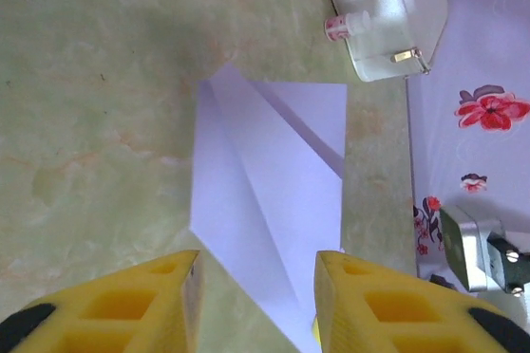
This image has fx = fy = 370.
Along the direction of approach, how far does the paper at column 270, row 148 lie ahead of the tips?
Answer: Approx. 114 mm.
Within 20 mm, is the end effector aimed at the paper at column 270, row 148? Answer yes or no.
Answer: no
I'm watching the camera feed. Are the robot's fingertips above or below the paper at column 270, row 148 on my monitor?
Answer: Below.
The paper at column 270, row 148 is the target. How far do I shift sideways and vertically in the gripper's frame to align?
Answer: Right: 6 mm; down: 42 mm.
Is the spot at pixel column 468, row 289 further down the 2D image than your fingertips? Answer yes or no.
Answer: Yes.
